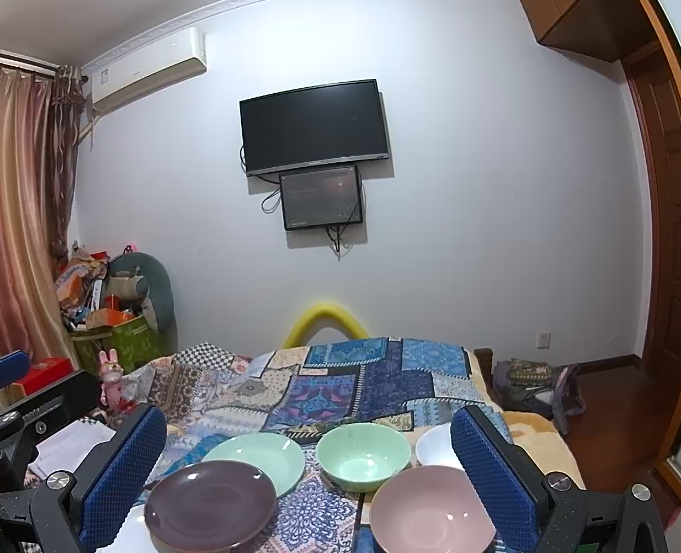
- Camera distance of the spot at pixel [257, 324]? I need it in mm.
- 1845 mm
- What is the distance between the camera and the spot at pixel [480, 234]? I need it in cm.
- 167.3 cm
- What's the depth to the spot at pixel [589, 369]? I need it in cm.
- 171.1 cm
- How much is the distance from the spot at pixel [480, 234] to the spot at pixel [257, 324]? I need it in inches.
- 51.1 in
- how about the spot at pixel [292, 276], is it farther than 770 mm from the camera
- Yep
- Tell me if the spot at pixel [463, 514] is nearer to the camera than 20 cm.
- Nope
